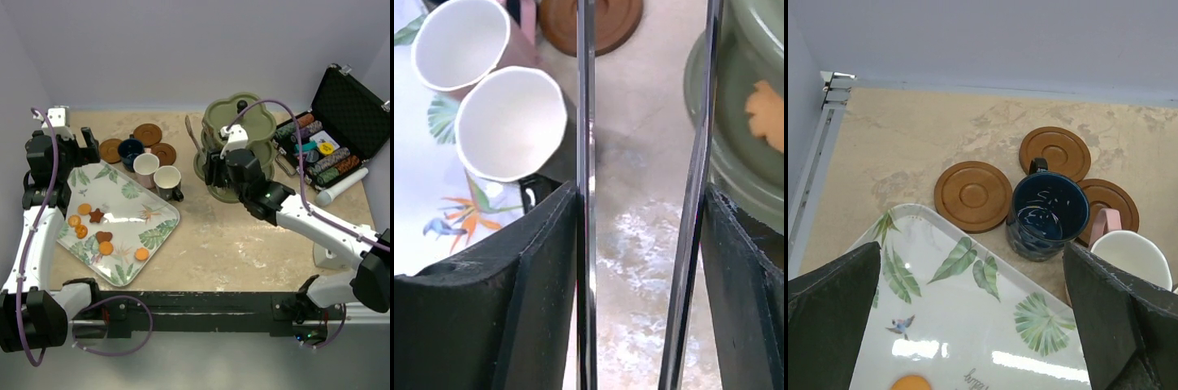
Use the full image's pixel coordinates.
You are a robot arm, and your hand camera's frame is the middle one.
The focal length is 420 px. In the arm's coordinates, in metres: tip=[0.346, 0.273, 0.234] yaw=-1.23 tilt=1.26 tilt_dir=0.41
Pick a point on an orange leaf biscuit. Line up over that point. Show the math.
Orange leaf biscuit: pixel (782, 119)
Going straight down, the gripper lands at: (696, 256)
Gap right in the picture: about 0.060 m
Gap up in the picture: about 0.052 m
Picture right, in the arm's axes = (cos(yaw), sin(yaw)) = (cos(-1.23), sin(-1.23)) = (0.334, -0.942)
Picture up, in the arm's axes = (-sin(yaw), cos(yaw)) = (0.942, 0.334)
Move = gap right * picture right + gap up * picture up = 0.060 * (0.334, -0.942) + 0.052 * (0.942, 0.334) = (0.069, -0.039) m
New position = tip + move = (0.346, 0.273) + (0.069, -0.039) = (0.415, 0.234) m
Length of the move = sqrt(0.069^2 + (-0.039)^2) = 0.079 m
Already lined up (within 0.02 m)? 0.079 >= 0.02, so no
